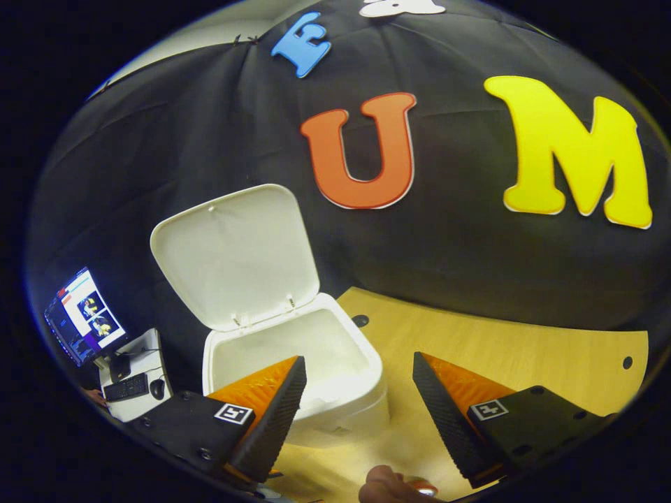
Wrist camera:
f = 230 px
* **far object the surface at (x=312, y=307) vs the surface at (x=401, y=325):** the surface at (x=401, y=325)
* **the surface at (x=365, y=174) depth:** 47.6 cm
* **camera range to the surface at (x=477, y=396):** 6.9 cm
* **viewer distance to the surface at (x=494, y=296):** 39.7 cm
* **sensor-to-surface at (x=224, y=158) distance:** 52.2 cm
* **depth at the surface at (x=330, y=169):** 52.3 cm
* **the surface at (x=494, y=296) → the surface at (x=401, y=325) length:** 24.3 cm
